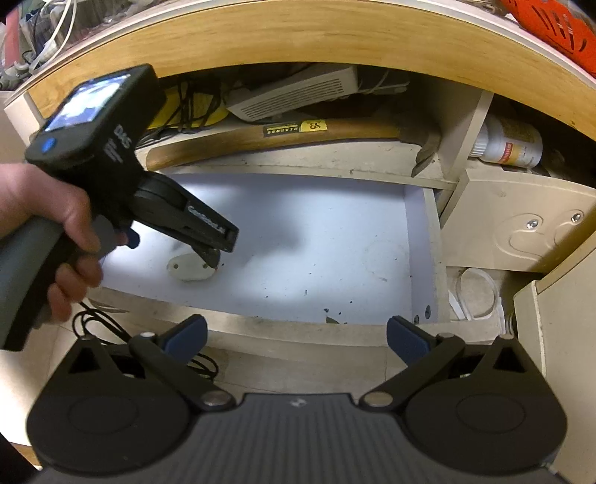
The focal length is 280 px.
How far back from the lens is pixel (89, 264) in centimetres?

About 12.3 cm.

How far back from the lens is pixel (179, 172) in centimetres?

About 26.0 cm.

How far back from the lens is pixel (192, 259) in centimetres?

About 27.3 cm.

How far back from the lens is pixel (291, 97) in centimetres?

About 24.3 cm.

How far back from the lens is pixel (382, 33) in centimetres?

About 11.6 cm.

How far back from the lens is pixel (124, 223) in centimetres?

About 15.1 cm.

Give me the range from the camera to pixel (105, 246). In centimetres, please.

About 14.3 cm.

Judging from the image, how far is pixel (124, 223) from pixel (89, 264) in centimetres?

About 3.8 cm.

